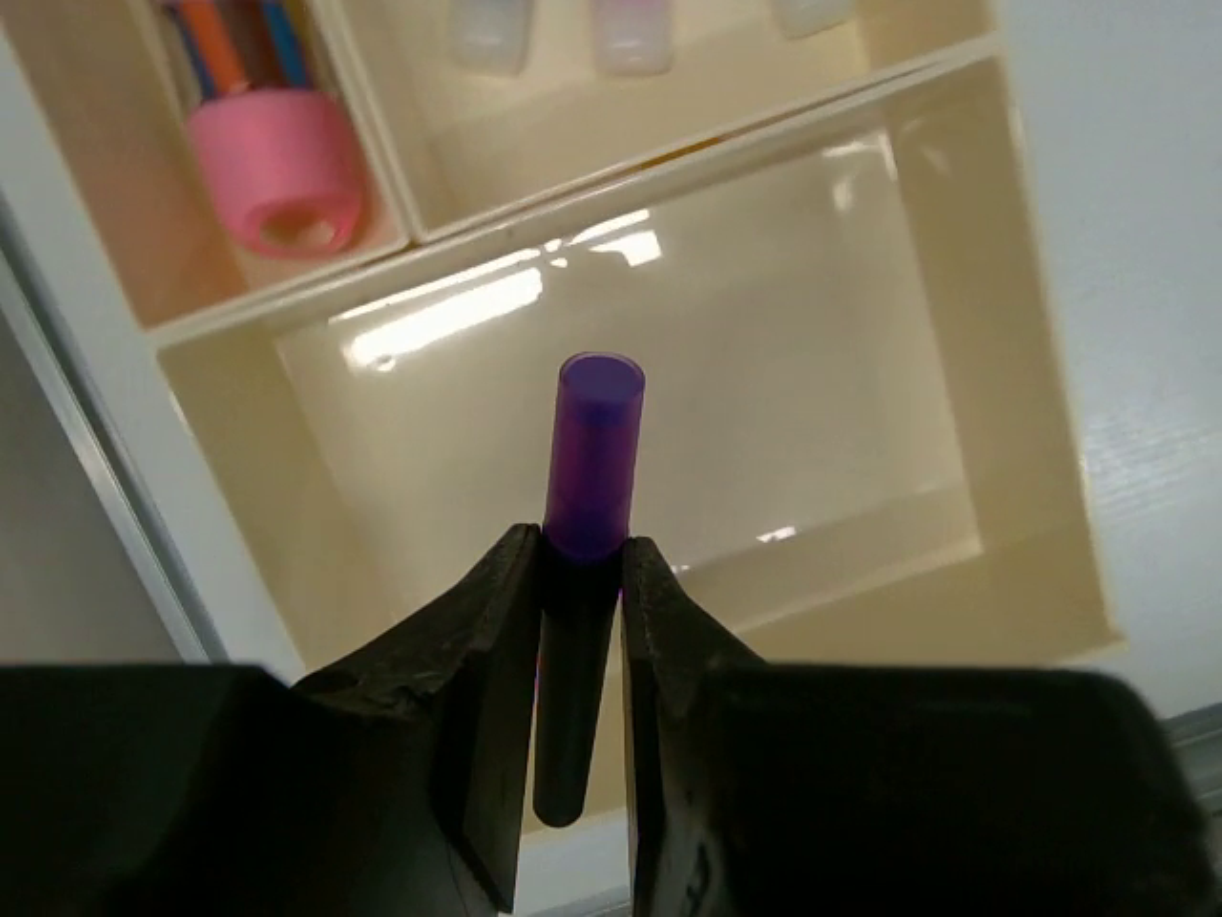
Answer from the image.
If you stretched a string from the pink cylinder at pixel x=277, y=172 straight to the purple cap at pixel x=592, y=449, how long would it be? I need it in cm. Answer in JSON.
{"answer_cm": 13.7}
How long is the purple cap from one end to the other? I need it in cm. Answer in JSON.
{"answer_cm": 3.8}
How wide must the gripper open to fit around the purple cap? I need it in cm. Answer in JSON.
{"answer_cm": 1.5}
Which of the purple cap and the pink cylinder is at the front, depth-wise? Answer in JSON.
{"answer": "purple cap"}
